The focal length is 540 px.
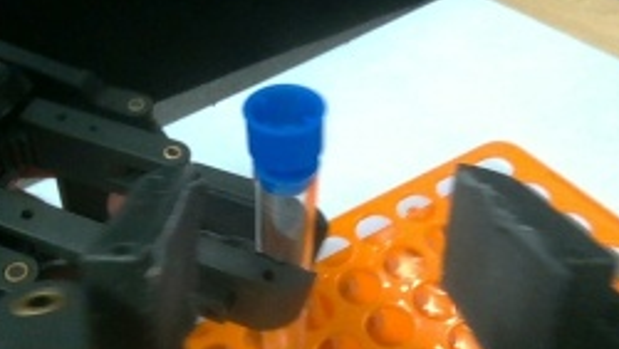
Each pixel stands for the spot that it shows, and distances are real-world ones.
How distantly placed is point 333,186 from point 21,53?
0.698 feet

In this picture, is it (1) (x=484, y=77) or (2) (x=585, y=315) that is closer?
(2) (x=585, y=315)

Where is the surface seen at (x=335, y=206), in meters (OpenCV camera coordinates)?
(0.015, 0.019, 0.329)

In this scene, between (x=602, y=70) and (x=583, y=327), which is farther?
(x=602, y=70)

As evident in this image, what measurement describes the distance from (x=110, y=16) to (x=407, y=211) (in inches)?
31.83

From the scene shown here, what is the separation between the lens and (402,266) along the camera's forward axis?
0.23 meters

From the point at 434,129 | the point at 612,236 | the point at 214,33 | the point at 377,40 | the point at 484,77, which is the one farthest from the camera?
the point at 214,33

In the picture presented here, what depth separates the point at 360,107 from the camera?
39.3 cm

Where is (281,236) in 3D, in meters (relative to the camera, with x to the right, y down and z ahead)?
(-0.007, 0.014, 0.126)

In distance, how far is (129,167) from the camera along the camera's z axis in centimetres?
15.3

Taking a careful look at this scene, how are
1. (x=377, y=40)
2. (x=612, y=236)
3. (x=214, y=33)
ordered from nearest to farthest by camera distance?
1. (x=612, y=236)
2. (x=377, y=40)
3. (x=214, y=33)

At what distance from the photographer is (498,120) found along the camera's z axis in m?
0.36

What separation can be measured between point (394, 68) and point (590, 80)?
13.2 cm

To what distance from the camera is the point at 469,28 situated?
0.45 meters

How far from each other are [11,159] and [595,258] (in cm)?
14.9

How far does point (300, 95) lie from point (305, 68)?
340 millimetres

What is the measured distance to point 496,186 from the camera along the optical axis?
0.10 m

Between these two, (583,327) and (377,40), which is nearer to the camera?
(583,327)

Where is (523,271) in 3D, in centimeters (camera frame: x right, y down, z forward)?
(3.1, 1.4, 8.2)

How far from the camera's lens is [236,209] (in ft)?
0.48

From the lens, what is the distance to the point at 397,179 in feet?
1.10

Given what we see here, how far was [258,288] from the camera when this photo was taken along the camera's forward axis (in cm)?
12.8

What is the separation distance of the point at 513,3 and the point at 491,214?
0.46 metres
